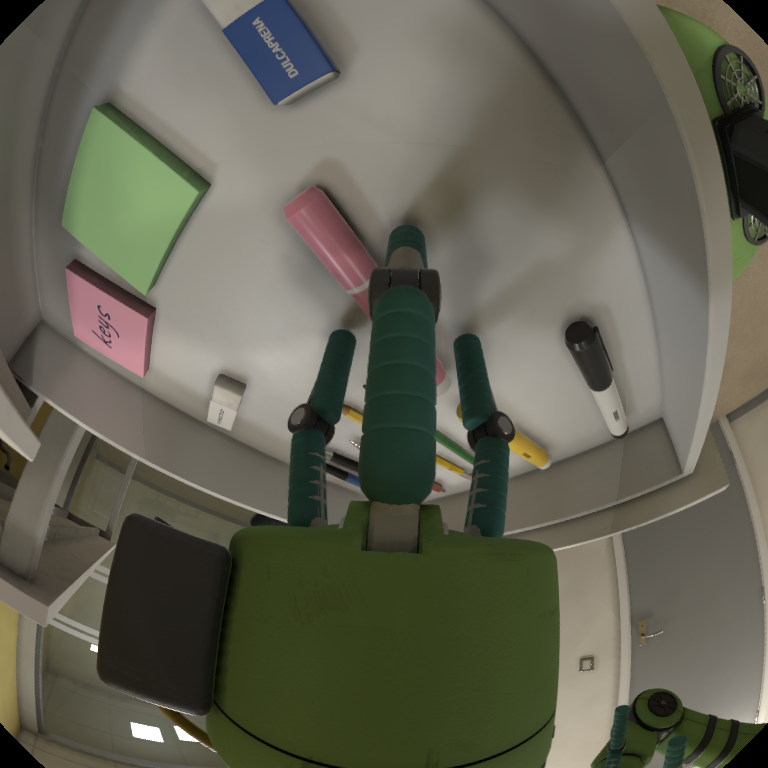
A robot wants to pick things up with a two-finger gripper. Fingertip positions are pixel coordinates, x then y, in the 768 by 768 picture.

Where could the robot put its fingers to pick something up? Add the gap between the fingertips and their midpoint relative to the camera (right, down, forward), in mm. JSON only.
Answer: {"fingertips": [[200, 389], [252, 411]], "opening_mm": 45, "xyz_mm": [-120, 13, 214]}

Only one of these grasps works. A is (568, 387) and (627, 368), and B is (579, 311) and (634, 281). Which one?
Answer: A

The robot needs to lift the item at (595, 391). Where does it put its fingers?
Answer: [[579, 398], [625, 375]]

